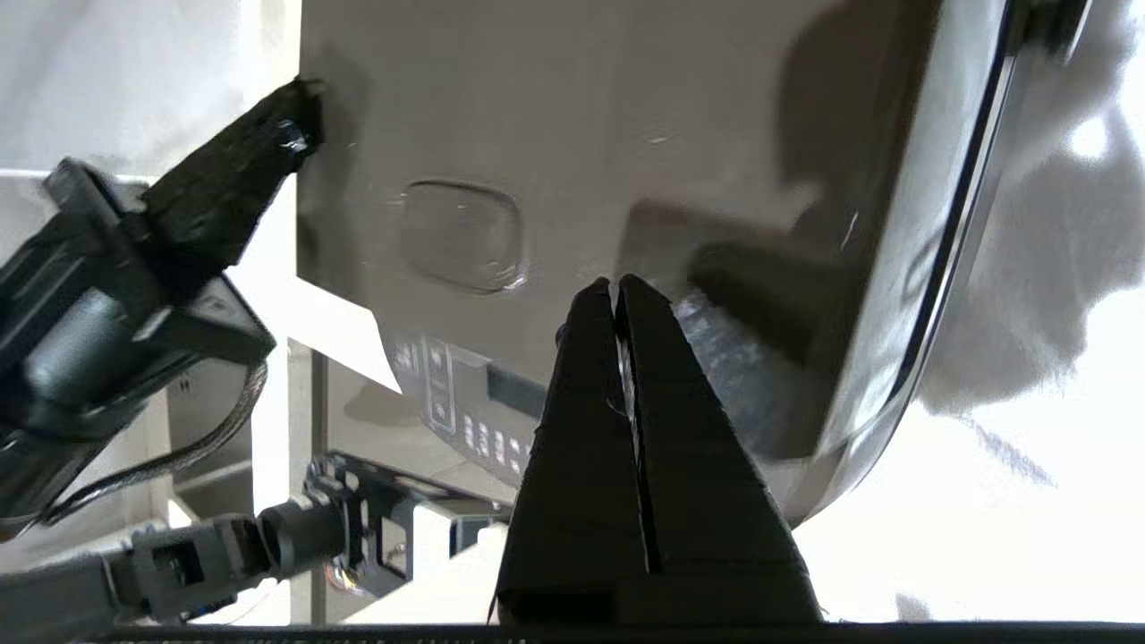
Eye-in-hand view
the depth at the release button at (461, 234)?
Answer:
About 232 mm
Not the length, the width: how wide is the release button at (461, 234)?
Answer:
About 43 mm
